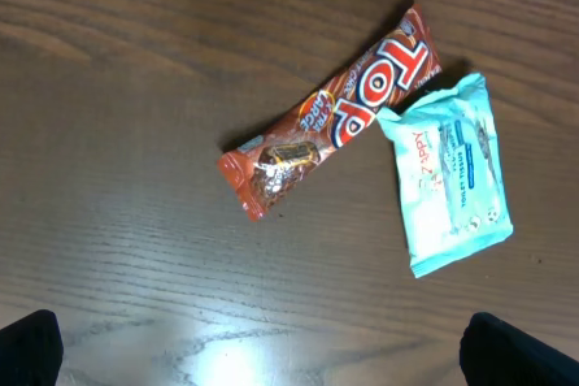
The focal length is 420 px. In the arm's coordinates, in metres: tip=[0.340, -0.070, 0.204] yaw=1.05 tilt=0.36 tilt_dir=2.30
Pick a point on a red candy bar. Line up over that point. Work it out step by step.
Red candy bar: pixel (262, 168)
Going straight down, the gripper lands at: (222, 200)
Gap right in the picture ~ 0.026 m
Gap up in the picture ~ 0.025 m
Picture right, in the arm's axes = (cos(yaw), sin(yaw)) = (cos(1.05), sin(1.05)) = (0.498, 0.867)
Picture up, in the arm's axes = (-sin(yaw), cos(yaw)) = (-0.867, 0.498)
Move = gap right * picture right + gap up * picture up = 0.026 * (0.498, 0.867) + 0.025 * (-0.867, 0.498) = (-0.009, 0.035) m
Target = tip + move = (0.340, -0.070) + (-0.009, 0.035) = (0.331, -0.035) m
Distance to move = sqrt((-0.009)**2 + 0.035**2) = 0.036 m
Lined up before moving (within 0.02 m)? 0.036 >= 0.02, so no
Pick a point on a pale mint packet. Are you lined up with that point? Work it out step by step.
Pale mint packet: pixel (444, 135)
Going straight down, the gripper lands at: (222, 200)
Gap right in the picture ~ 0.145 m
Gap up in the picture ~ 0.049 m
Picture right, in the arm's axes = (cos(yaw), sin(yaw)) = (cos(1.05), sin(1.05)) = (0.498, 0.867)
Picture up, in the arm's axes = (-sin(yaw), cos(yaw)) = (-0.867, 0.498)
Move = gap right * picture right + gap up * picture up = 0.145 * (0.498, 0.867) + 0.049 * (-0.867, 0.498) = (0.030, 0.150) m
Target = tip + move = (0.340, -0.070) + (0.030, 0.150) = (0.370, 0.080) m
Distance to move = sqrt(0.030**2 + 0.150**2) = 0.153 m
Lined up (within 0.02 m)? 0.153 >= 0.02, so no
